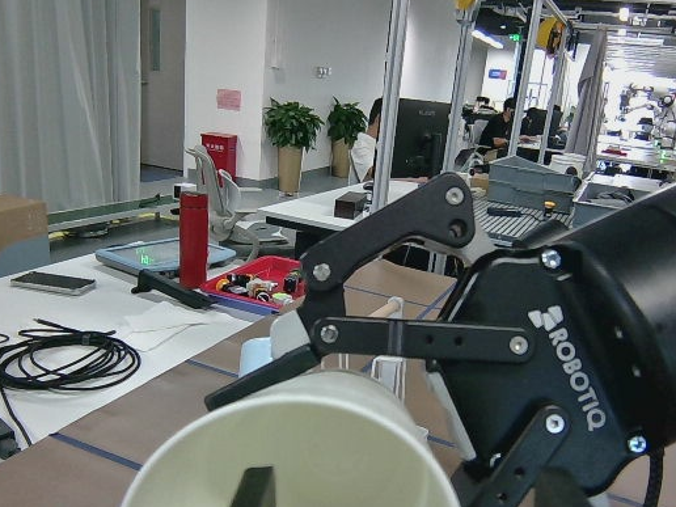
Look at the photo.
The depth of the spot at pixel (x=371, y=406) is 16 cm.
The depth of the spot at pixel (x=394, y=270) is 145 cm.
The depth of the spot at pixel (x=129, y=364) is 104 cm.
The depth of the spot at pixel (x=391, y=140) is 140 cm.
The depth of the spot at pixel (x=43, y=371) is 99 cm.
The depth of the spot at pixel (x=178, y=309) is 129 cm.
